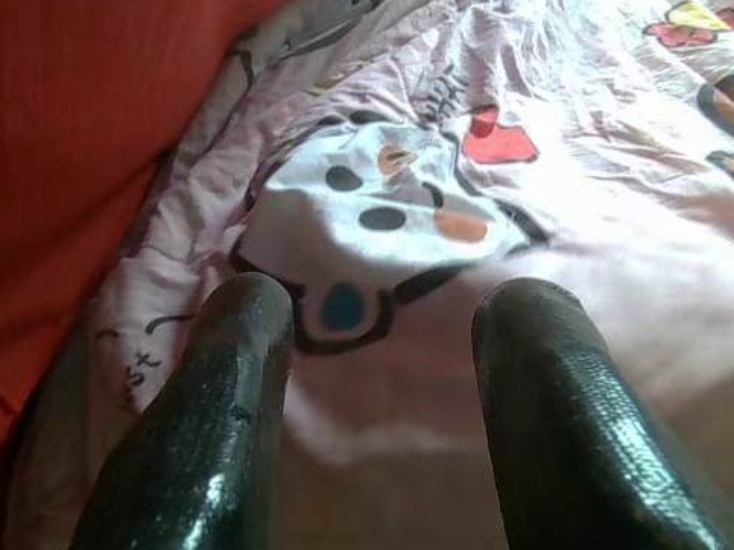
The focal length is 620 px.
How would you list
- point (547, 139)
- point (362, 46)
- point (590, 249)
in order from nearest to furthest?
point (590, 249) → point (547, 139) → point (362, 46)

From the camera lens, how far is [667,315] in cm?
32.1

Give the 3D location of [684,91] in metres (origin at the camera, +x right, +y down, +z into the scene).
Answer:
(0.249, -0.144, 0.492)

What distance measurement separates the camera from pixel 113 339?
34.3cm

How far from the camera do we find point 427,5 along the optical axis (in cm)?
58.1

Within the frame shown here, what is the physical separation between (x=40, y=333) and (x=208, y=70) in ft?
0.768

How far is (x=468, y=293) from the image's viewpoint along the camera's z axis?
12.04 inches

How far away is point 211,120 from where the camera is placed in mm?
504

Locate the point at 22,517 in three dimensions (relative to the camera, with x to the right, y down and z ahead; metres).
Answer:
(-0.219, 0.154, 0.371)

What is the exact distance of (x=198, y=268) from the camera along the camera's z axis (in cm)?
35.5

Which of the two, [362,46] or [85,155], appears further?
[362,46]

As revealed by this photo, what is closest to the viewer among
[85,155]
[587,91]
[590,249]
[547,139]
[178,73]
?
[85,155]

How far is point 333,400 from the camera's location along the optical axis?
0.289 metres

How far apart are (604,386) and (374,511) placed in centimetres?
22.9

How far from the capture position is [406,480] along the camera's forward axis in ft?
0.896

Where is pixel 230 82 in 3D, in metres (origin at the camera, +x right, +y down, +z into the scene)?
(-0.121, -0.168, 0.530)

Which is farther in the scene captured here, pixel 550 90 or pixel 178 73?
pixel 550 90

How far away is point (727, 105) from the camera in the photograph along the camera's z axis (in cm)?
47.6

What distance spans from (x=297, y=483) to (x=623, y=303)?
0.192m

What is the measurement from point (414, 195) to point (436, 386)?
0.424 feet

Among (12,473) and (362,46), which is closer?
(12,473)

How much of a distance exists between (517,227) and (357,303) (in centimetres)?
11.7

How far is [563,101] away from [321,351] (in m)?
0.297
